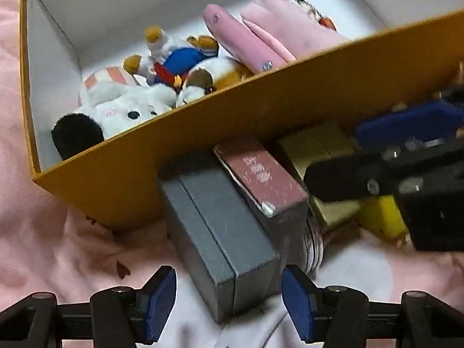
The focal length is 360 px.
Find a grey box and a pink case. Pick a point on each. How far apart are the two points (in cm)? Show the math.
Grey box: pixel (230, 259), depth: about 16.3 cm
Pink case: pixel (228, 29), depth: about 23.5 cm
Difference across the image: about 14.3 cm
Depth difference = 23.5 - 16.3 = 7.2 cm
Straight-line distance = sqrt(difference across the image^2 + depth difference^2) = sqrt(14.3^2 + 7.2^2) = 16.0 cm
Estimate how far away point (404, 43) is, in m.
0.185
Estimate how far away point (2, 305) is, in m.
0.152
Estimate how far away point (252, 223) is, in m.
0.172
